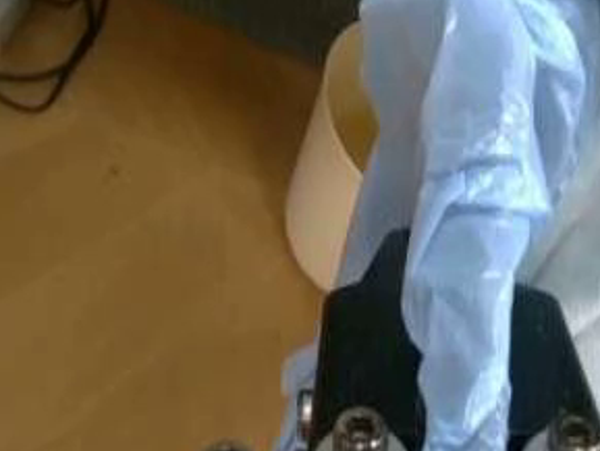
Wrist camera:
Can you estimate how far the surface at (144, 308) is from the surface at (206, 331)? Round it.
Answer:
approx. 8 centimeters
In this picture, how far from the camera is the surface at (111, 260)? Round it.
Answer:
approx. 90 centimeters
Please tell me the depth of the surface at (59, 277) as seen from the camera. Round it.
Answer:
approx. 87 centimeters
Compute the depth of the surface at (206, 331) in camera coordinates. Round it.
Answer:
approx. 90 centimeters
So how far away from us is the surface at (57, 447) in this picture? Round it.
Answer:
approx. 80 centimeters
